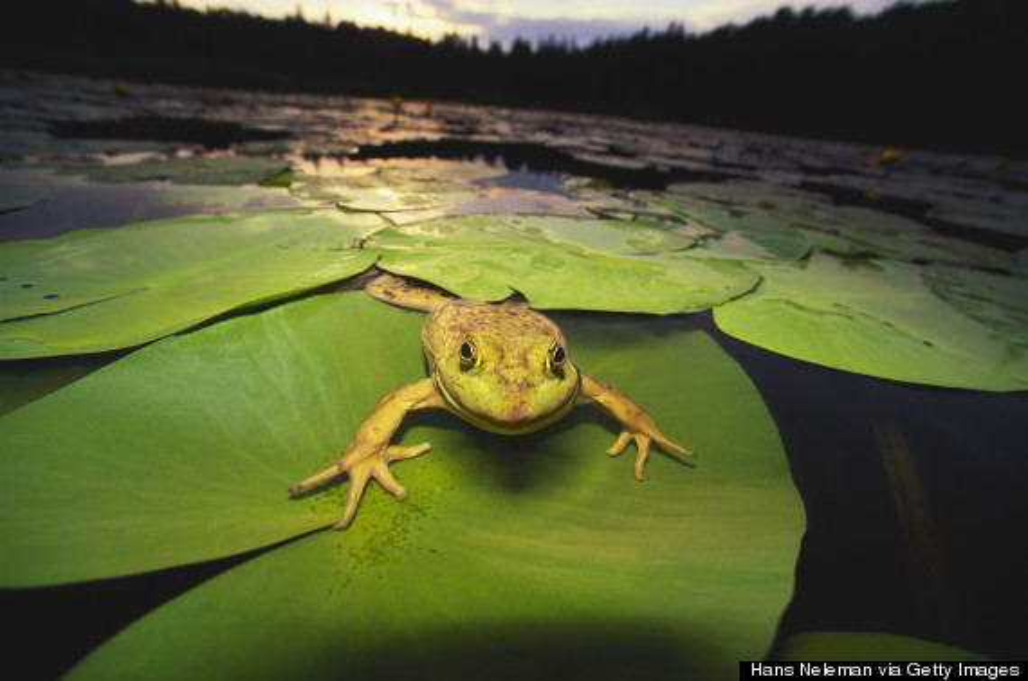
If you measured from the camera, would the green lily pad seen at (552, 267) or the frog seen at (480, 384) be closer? Pretty sure it's the frog.
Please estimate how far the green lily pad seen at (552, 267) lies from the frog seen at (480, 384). Estimated: 10 cm.
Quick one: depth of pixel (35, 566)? Around 8 cm.
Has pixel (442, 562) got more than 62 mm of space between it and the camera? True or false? true
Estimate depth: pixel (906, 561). Its depth is about 11 cm.
